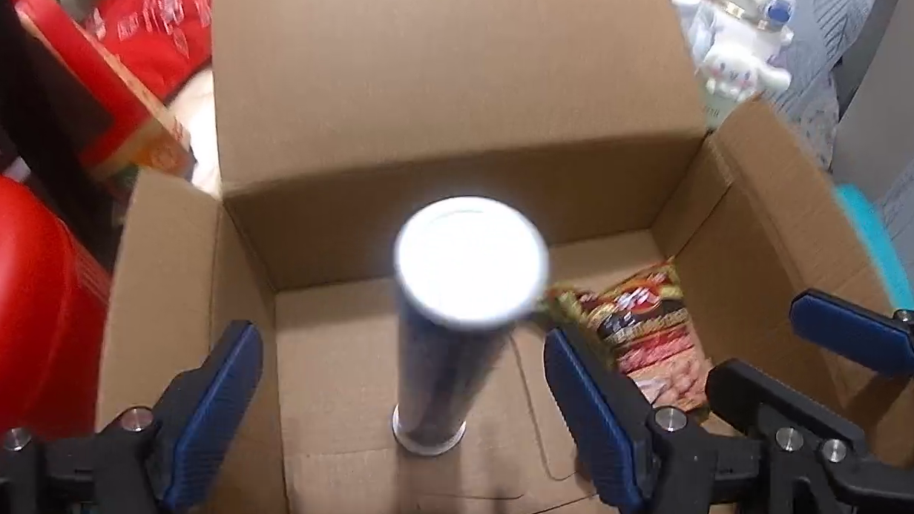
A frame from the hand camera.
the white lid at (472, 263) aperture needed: 2.8 cm
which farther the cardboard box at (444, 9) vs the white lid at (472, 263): the cardboard box
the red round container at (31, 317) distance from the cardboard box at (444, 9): 18.8 cm
